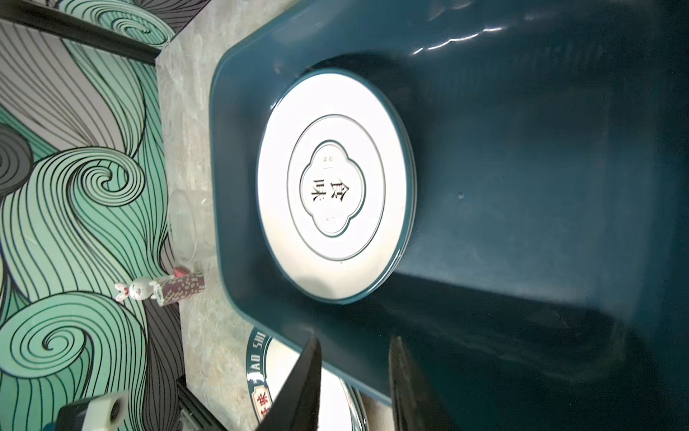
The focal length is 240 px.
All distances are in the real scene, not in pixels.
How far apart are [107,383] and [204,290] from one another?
310 millimetres

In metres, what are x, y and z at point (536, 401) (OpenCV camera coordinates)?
(0.107, 0.104, 0.142)

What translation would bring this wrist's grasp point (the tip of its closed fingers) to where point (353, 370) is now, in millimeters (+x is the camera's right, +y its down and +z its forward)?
(0, 56, 80)

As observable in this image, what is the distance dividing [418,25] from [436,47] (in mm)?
21

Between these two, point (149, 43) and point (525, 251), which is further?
point (149, 43)

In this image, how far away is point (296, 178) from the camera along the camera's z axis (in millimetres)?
260

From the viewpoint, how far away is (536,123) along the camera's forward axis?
15.3 centimetres

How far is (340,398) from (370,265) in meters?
0.183

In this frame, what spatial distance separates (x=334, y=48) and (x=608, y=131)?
7.58 inches

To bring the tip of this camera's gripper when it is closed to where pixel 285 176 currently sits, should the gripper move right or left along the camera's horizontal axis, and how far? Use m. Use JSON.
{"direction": "left", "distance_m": 0.074}

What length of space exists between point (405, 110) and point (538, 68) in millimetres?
88

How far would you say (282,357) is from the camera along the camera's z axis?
0.329 meters

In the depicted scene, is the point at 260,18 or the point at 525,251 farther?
the point at 260,18

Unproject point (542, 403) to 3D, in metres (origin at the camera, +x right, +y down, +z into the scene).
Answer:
(0.109, 0.104, 0.140)

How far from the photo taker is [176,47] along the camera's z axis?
46.6 centimetres

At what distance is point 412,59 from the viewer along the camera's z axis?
0.626ft

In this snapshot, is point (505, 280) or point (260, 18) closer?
point (505, 280)

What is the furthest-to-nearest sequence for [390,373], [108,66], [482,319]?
[108,66] > [482,319] > [390,373]

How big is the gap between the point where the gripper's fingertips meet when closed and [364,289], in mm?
108

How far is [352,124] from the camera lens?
209mm

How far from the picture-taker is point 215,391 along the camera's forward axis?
1.592 ft

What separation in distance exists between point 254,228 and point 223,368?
0.331m

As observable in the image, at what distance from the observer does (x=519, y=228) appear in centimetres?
16.3

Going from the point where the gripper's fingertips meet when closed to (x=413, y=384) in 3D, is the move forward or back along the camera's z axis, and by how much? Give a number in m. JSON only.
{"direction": "back", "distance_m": 0.025}

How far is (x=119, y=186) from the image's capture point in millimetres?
529

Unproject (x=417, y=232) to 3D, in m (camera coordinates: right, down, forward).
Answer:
(0.053, 0.016, 0.203)

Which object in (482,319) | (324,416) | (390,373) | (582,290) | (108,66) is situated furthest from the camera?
(108,66)
